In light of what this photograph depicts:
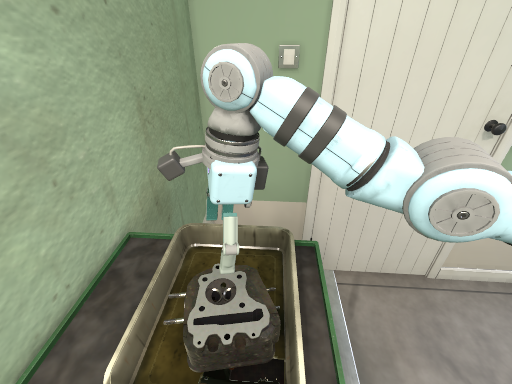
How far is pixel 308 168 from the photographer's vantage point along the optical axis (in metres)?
1.321

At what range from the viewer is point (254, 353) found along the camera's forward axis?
0.340 meters

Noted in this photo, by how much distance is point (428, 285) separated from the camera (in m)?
1.625

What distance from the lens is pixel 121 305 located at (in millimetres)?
463

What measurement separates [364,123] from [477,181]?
107.2 centimetres

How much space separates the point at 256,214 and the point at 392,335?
0.983 m

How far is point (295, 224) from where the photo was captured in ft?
5.012

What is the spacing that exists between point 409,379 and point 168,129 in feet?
5.014

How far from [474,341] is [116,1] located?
2043mm

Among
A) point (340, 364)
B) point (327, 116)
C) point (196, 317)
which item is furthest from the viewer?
point (340, 364)

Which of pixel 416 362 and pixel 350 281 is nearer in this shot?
pixel 416 362

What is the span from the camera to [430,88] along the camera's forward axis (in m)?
1.079

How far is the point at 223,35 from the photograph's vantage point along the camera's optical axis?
3.370ft

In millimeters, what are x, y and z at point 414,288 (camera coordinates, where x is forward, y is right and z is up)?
(1606, 1009, -614)

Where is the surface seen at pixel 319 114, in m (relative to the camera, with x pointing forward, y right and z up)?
(0.237, 0.060, 0.073)

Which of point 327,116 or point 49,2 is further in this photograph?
point 49,2

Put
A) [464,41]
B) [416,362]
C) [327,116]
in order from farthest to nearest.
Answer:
1. [416,362]
2. [464,41]
3. [327,116]

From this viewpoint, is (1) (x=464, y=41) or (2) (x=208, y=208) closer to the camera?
(2) (x=208, y=208)

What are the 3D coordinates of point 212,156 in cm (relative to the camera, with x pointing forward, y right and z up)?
(28.5, -4.9, 4.0)

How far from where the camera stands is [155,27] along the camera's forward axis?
2.372 feet

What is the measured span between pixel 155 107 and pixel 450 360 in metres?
1.743

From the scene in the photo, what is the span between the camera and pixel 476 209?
0.695 feet

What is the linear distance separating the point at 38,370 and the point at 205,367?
0.258 m
